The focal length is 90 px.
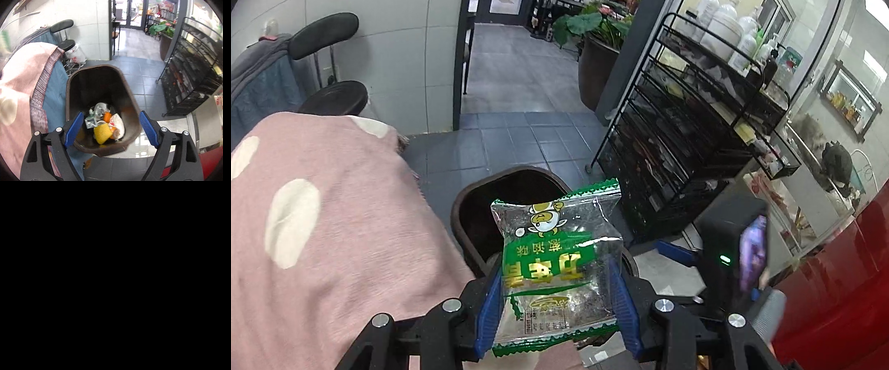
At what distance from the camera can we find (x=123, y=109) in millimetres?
372

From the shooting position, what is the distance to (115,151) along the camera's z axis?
172 millimetres

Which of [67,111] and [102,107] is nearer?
[67,111]

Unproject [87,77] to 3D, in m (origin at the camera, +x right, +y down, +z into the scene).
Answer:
(-0.105, -0.056, 0.356)

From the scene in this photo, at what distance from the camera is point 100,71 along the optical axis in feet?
1.16

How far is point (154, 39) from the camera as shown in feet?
8.23

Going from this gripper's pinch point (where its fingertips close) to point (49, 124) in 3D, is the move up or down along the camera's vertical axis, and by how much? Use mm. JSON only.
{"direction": "down", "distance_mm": 40}

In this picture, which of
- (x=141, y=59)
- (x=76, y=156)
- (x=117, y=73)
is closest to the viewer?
(x=76, y=156)

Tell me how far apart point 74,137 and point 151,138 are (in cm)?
8.0

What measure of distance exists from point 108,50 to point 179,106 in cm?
111.5

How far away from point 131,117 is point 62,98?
257mm

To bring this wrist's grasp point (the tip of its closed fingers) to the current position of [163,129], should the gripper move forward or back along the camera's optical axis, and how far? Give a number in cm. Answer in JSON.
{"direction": "back", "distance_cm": 6.3}

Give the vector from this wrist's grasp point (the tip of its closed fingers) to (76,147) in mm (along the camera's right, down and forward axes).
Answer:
(-90, 107, 36)

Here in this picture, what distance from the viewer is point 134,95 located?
0.89 m

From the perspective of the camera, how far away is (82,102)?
1.387 feet

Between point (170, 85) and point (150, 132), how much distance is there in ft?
2.85

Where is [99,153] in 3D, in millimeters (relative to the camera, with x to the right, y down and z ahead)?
(-31, 153, 165)

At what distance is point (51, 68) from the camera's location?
0.22 meters

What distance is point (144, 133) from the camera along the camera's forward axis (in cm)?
65.5

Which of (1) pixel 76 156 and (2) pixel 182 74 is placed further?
(2) pixel 182 74

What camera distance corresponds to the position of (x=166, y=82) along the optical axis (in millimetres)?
820

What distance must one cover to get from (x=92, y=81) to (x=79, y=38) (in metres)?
0.97

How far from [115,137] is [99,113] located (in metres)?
0.16

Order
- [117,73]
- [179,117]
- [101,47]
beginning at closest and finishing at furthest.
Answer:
[117,73] → [179,117] → [101,47]

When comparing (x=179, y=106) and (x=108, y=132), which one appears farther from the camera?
(x=179, y=106)

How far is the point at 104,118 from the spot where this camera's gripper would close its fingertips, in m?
0.36

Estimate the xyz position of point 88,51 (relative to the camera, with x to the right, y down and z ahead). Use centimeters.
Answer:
(-35.1, -58.3, 114.5)
